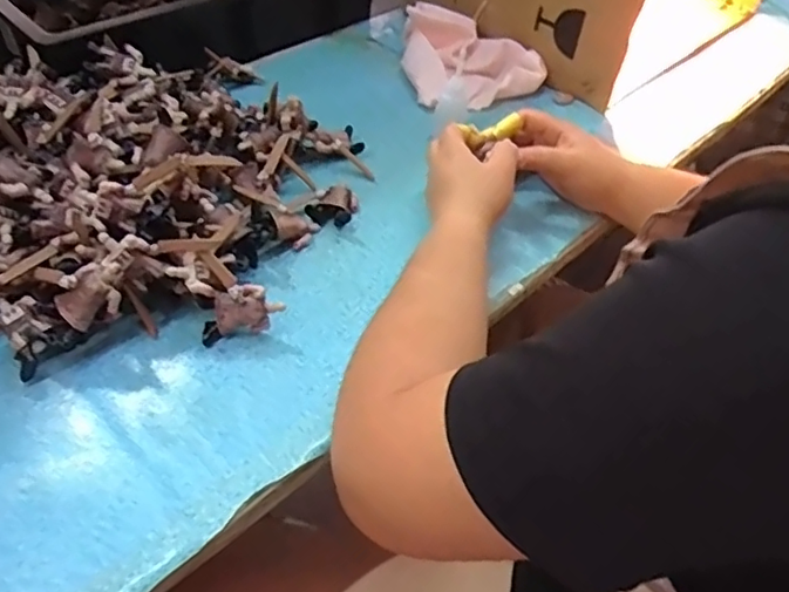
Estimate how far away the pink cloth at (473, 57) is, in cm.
78.9
